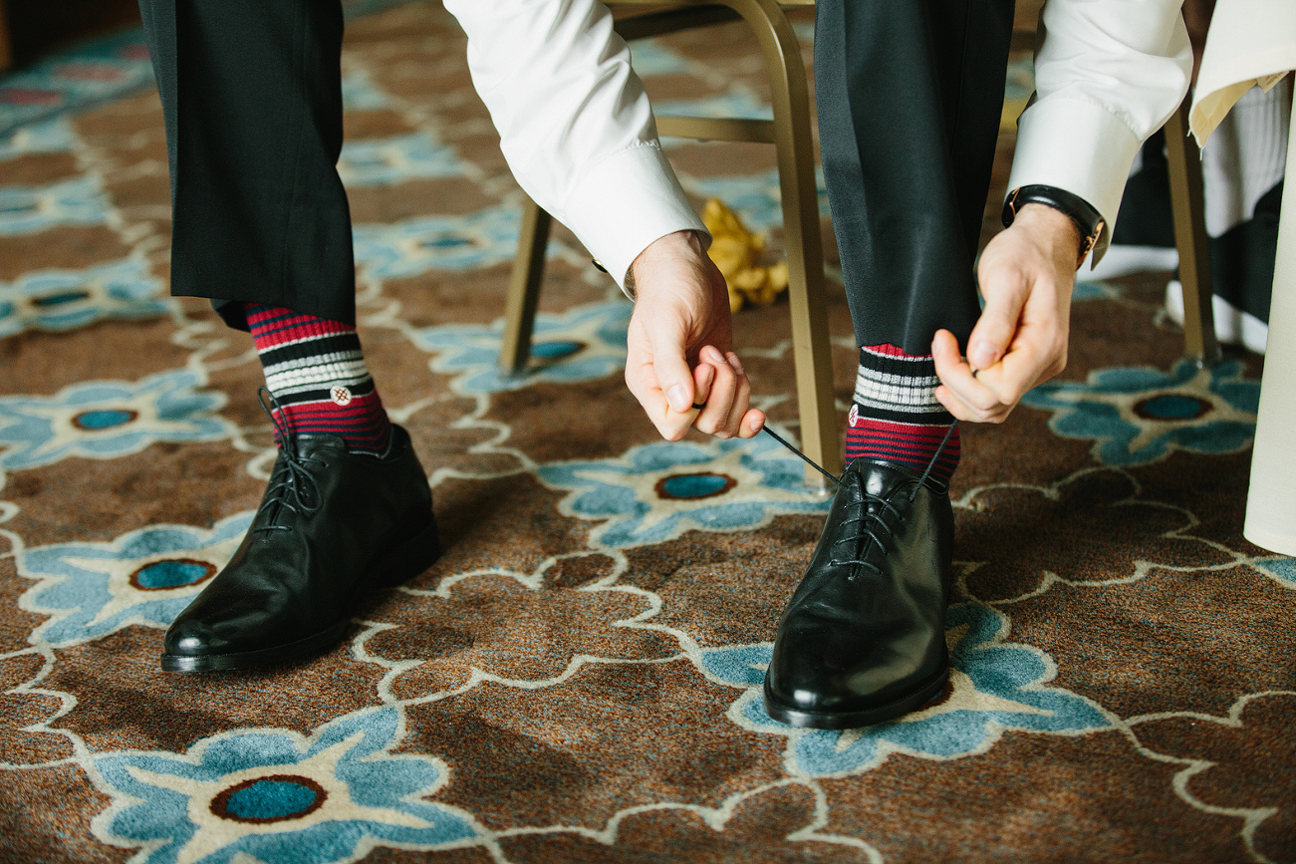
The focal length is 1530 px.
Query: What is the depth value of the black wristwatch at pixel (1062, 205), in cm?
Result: 93.2 cm, roughly.
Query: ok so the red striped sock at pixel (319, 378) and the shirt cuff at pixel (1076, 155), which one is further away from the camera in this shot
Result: It would be the red striped sock.
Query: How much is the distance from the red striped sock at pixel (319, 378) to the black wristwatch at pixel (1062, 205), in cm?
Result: 52.4 cm
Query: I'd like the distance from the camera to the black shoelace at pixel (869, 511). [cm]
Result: Looks like 99.4 cm.
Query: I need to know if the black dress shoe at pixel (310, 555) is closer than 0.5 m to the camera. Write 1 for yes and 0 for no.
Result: 0
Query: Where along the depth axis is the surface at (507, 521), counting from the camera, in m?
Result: About 1.216 m.
